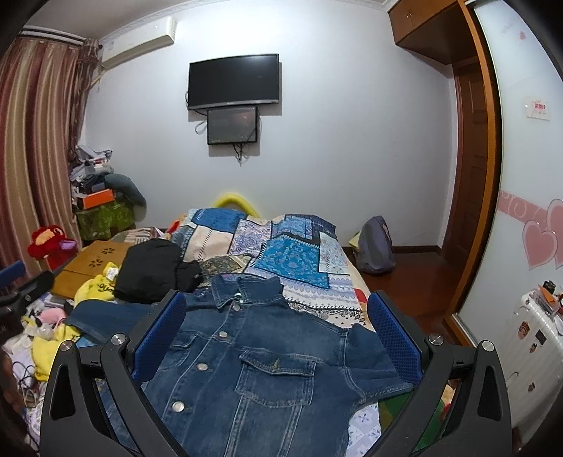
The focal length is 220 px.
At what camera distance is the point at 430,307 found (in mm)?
1128

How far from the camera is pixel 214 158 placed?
162.7 centimetres

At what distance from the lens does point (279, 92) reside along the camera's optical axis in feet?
4.475

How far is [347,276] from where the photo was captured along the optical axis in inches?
28.56

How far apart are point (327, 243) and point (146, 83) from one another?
2003 mm

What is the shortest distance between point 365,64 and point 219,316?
1987 mm

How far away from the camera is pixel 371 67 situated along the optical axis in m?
1.279

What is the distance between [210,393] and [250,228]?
801 millimetres

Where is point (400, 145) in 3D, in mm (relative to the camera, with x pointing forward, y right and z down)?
(1522, 1079, -750)

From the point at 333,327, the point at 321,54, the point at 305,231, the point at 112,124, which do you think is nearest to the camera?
the point at 333,327

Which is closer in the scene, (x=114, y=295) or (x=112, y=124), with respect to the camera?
(x=114, y=295)

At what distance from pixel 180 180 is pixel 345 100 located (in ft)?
4.969

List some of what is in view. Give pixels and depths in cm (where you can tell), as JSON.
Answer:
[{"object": "white suitcase", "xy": [538, 334]}, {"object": "grey backpack", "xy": [377, 246], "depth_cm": 156.4}, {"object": "blue denim jacket", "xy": [253, 366], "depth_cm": 32.0}]

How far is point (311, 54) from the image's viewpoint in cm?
127.3

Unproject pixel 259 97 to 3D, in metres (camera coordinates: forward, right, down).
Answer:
(1.376, -0.108, -1.006)

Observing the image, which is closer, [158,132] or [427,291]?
[427,291]

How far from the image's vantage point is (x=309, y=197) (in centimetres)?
173.1

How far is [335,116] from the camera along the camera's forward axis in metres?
1.472
